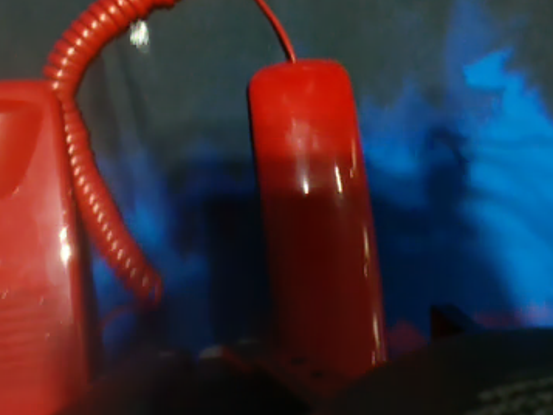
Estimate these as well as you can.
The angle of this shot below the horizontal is 77°.
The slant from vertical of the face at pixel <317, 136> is 82°.
